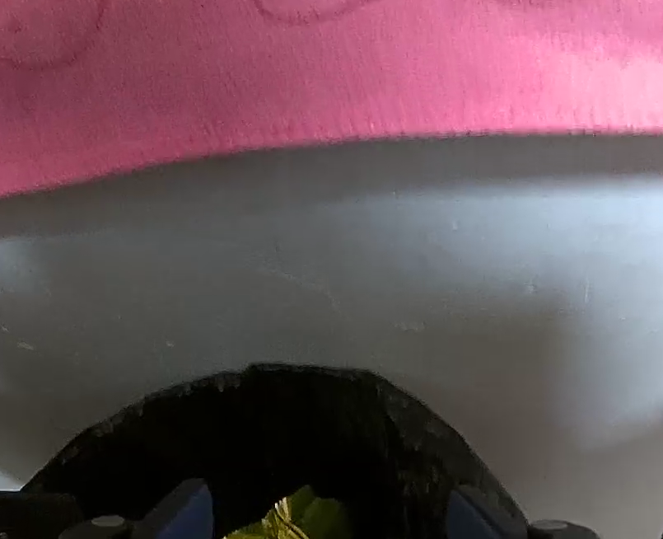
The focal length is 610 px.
Question: What is the depth value of pixel column 346, row 416? Reply in plain English.
Answer: Somewhere near 32.6 cm.

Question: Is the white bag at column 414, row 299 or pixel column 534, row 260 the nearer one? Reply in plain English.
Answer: I don't see any white bag in this image.

Question: camera to the pink cloth at column 343, row 26 distance pls
Reply in plain English.
Answer: Around 14.5 cm.

Question: From where this photo was taken, how far away is pixel column 418, row 306? Reply in plain English.
Answer: 28.6 cm or so.

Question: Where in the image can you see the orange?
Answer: I don't see any orange in this image.

